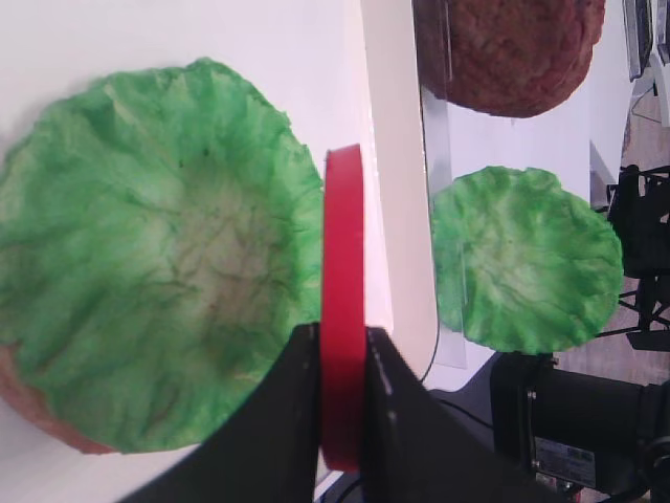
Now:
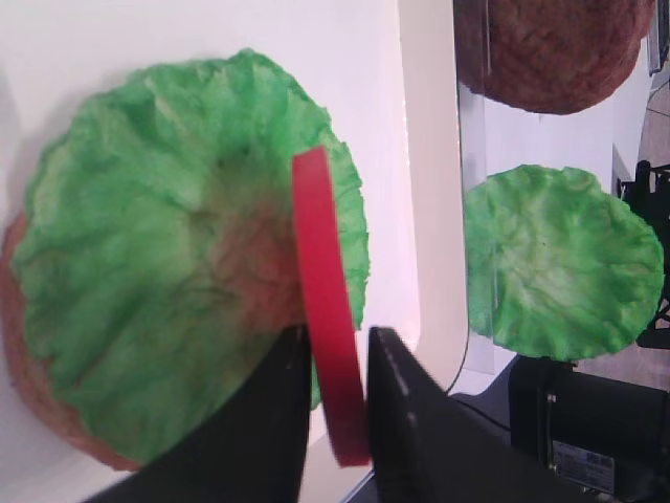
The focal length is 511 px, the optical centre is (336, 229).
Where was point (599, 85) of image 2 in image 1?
[553, 89]
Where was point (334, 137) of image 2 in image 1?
[295, 140]
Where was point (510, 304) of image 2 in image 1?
[481, 300]
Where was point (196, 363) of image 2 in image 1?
[159, 352]
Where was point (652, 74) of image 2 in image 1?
[633, 80]
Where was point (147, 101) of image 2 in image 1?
[105, 106]
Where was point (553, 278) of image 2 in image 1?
[520, 274]
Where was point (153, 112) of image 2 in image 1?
[112, 117]
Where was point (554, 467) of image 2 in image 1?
[537, 464]
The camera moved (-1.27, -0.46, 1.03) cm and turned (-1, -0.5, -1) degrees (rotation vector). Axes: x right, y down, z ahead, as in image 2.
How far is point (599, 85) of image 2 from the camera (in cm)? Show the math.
In image 1: (553, 89)
Lens distortion: small
Corrected for the turn = (553, 89) rotated by (1, 0.5, 1) degrees = (562, 83)
Parallax in x = 562 - 599 = -37 px
Pixels from centre = 562 - 336 = 226 px
Depth = (focal length * move right - pixels from centre * move ahead) / parallax = (511 * (-1.27) - 226 * 1.03) / (-37) = (-648.97 - 232.78) / (-37) = -881.75 / (-37) = 23.8 cm
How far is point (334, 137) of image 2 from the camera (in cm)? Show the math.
In image 1: (295, 140)
Lens distortion: small
Corrected for the turn = (295, 140) rotated by (1, 0.5, 1) degrees = (301, 130)
Parallax in x = 301 - 334 = -33 px
Pixels from centre = 301 - 336 = -35 px
Depth = (focal length * move right - pixels from centre * move ahead) / parallax = (511 * (-1.27) - (-35) * 1.03) / (-33) = (-648.97 - (-36.05)) / (-33) = -612.92 / (-33) = 18.6 cm
